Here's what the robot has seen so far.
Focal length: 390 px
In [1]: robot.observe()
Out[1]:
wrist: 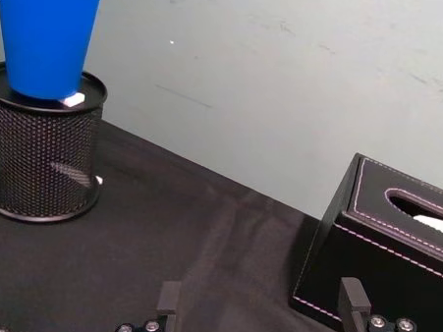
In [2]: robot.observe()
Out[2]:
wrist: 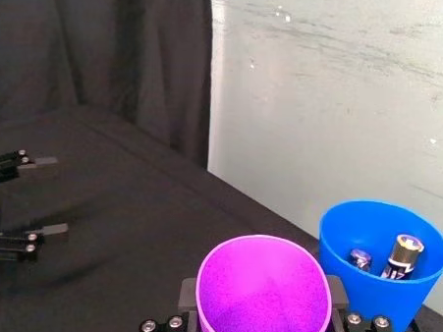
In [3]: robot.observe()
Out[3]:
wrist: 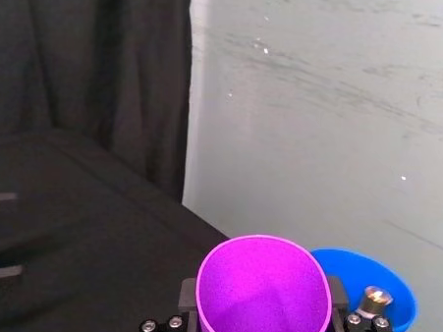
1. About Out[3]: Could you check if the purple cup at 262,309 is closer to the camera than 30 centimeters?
Yes.
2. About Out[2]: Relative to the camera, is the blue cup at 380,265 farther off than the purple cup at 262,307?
Yes.
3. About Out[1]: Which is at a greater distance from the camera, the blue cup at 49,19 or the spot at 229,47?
The spot at 229,47.
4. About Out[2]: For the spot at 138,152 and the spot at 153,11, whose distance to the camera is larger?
The spot at 153,11.
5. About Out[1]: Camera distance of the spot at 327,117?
Approximately 67.7 centimeters.
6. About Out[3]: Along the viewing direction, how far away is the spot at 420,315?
Approximately 67.1 centimeters.
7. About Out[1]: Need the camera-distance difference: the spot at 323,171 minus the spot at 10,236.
Approximately 43.9 centimeters.
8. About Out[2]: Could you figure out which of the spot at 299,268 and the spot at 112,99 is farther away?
The spot at 112,99.
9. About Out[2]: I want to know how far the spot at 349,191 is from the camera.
Approximately 77.1 centimeters.
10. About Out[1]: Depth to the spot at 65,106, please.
Approximately 25.9 centimeters.
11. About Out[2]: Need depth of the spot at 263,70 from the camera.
Approximately 83.5 centimeters.
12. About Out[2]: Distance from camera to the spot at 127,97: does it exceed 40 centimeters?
Yes.
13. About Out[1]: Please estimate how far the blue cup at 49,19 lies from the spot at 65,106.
Approximately 5.7 centimeters.
